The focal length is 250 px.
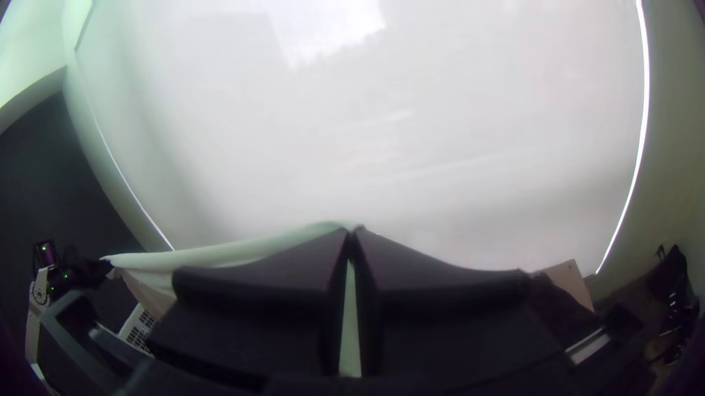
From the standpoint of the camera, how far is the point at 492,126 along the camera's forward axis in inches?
16.80

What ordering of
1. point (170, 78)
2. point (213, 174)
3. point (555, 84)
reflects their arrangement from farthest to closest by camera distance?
point (213, 174) > point (170, 78) > point (555, 84)

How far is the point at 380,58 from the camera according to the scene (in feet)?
1.327

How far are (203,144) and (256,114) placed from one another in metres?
0.202

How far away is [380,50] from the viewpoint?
0.397 metres

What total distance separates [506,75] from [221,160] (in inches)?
26.09

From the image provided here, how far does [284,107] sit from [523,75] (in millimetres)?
466

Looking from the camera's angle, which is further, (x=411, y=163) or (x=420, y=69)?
(x=411, y=163)

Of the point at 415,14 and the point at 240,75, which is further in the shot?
the point at 240,75

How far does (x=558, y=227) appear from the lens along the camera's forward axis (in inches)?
19.53

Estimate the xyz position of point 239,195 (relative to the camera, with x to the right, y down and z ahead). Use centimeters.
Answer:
(-30.7, 7.4, 63.3)

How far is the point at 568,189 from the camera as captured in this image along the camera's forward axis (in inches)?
17.51

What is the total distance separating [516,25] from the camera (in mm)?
320

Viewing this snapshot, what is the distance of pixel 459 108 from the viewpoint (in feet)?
1.391

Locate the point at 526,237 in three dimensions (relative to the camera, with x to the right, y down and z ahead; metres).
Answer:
(0.454, 0.182, 0.531)

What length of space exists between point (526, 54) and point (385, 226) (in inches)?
19.27

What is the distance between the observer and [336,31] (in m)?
0.389

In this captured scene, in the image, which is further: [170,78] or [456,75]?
[170,78]

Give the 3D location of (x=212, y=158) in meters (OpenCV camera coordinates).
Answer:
(-0.365, -0.026, 0.584)

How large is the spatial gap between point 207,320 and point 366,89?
0.440 m

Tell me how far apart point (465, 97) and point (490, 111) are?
5.9 cm

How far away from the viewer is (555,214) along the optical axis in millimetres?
482

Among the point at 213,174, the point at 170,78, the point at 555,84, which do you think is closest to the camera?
the point at 555,84
